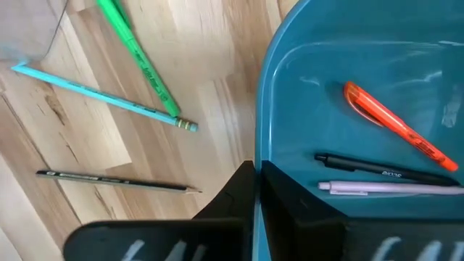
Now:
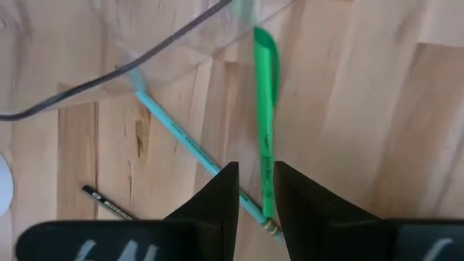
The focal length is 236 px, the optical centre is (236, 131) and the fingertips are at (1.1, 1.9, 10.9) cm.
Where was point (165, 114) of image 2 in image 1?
[59, 78]
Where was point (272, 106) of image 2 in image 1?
[127, 27]
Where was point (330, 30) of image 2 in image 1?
out of view
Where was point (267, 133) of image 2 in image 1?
[135, 49]
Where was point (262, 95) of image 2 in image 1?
[112, 20]
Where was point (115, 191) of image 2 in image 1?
[62, 161]
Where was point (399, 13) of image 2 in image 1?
out of view
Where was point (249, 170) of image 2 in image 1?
[145, 89]
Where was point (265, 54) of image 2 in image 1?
out of view
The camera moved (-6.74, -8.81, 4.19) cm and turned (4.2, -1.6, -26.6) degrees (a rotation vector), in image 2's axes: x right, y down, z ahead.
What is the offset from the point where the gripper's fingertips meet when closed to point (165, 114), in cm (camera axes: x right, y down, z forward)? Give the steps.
Same point in image 1: (59, 78)
Lens distortion: small
With the camera's turn undone = (59, 78) rotated by (-4.2, 1.6, 26.6) degrees = (110, 27)
Parallax in y = 27 − 114 = -87 px
Pixels from centre = 27 − 131 = -104 px
Depth = (focal length × move down − pixels from centre × move ahead) ÷ parallax = (236 × (-8.81) − (-104) × 4.19) ÷ (-87) = (-2079.16 − (-435.76)) ÷ (-87) = -1643.4 ÷ (-87) = 18.9 cm
Right of the camera = (x − centre x) × depth ÷ focal length = (165 − 236) × 18.9 ÷ 236 = -5.7 cm
Down from the camera = (y − centre y) × depth ÷ focal length = (114 − 131) × 18.9 ÷ 236 = -1.4 cm
Offset = (right, down, depth) − fingertips = (-5.7, -1.4, 18.9) − (1.1, 1.9, 10.9) = (-6.8, -3.3, 8.0) cm
Between the fingers? no
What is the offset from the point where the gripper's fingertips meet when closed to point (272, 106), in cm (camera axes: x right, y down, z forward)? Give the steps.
Same point in image 1: (127, 27)
Lens distortion: small
With the camera's turn undone = (127, 27) rotated by (-4.2, 1.6, 26.6) degrees = (190, 13)
Parallax in y = 13 − 106 = -93 px
Pixels from centre = 13 − 131 = -118 px
Depth = (focal length × move down − pixels from centre × move ahead) ÷ parallax = (236 × (-8.81) − (-118) × 4.19) ÷ (-93) = (-2079.16 − (-494.42)) ÷ (-93) = -1584.74 ÷ (-93) = 17.0 cm
Right of the camera = (x − centre x) × depth ÷ focal length = (272 − 236) × 17.0 ÷ 236 = 2.6 cm
Down from the camera = (y − centre y) × depth ÷ focal length = (106 − 131) × 17.0 ÷ 236 = -1.8 cm
Offset = (right, down, depth) − fingertips = (2.6, -1.8, 17.0) − (1.1, 1.9, 10.9) = (1.5, -3.7, 6.1) cm
Between the fingers? no
